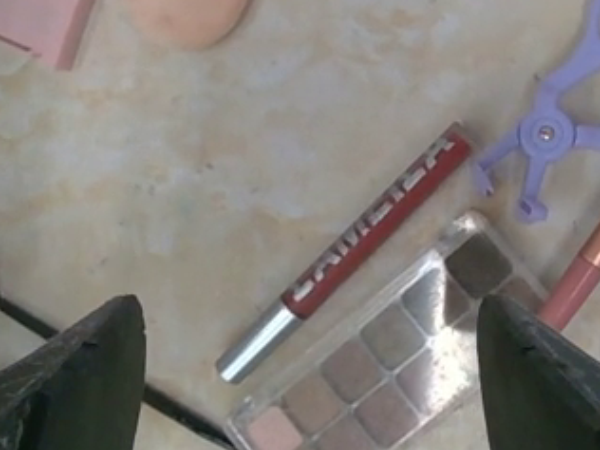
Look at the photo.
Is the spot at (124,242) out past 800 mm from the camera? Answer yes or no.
no
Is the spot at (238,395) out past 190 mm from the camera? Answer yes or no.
yes
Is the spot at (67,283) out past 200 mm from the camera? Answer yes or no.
yes
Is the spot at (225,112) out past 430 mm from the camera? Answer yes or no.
no
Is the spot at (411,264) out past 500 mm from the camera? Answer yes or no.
no
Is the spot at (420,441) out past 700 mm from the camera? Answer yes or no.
no
